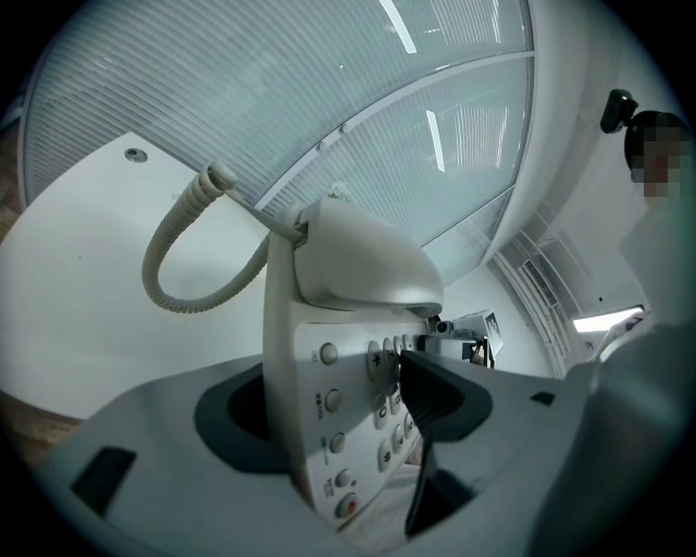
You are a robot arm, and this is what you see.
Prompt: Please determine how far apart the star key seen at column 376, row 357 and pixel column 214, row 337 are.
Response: around 28.9 cm

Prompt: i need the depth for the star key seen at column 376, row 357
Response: around 8.1 cm

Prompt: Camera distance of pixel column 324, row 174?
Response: around 57.2 cm

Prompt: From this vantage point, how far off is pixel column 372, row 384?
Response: around 7.4 cm

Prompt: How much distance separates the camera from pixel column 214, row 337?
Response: around 22.5 cm

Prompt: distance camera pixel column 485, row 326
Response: around 18.2 cm

